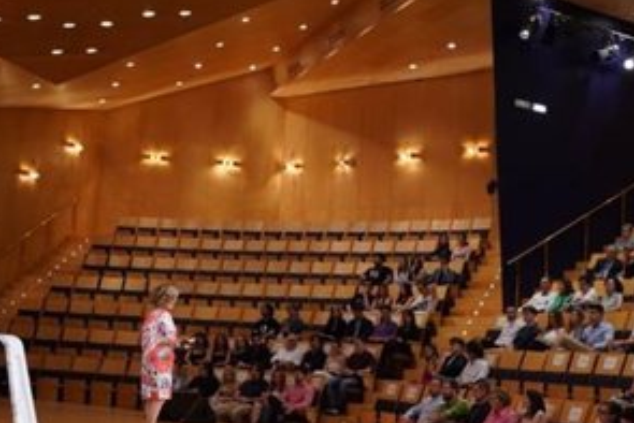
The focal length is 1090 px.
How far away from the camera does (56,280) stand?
17211 mm

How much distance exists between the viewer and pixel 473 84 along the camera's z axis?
59.9 feet

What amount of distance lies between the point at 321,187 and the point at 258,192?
1151 millimetres

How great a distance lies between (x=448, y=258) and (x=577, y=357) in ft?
19.2

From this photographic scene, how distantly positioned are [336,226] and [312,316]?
2.97 m

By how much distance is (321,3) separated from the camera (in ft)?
49.5

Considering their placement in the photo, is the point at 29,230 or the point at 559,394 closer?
the point at 559,394

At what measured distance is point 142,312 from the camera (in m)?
16.2

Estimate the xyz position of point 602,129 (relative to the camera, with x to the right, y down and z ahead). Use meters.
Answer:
(4.04, -1.15, 14.97)

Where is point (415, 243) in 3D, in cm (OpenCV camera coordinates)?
(152, 49, 1662)

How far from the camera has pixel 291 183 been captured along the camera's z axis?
1972cm

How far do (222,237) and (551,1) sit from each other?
7.03 metres

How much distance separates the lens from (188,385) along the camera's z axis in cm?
1330

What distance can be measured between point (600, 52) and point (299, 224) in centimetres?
617

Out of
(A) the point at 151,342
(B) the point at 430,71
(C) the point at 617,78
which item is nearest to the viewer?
(A) the point at 151,342

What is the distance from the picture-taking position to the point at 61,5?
394 inches

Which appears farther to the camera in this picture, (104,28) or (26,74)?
(26,74)

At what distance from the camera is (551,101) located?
1440cm

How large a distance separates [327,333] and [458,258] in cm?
236

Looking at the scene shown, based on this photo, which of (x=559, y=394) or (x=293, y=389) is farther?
(x=293, y=389)

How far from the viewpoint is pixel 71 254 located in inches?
723

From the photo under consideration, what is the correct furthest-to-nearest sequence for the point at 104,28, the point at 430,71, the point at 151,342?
the point at 430,71 → the point at 104,28 → the point at 151,342

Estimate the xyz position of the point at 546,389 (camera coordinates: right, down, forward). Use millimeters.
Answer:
(1918, 1491, 8953)
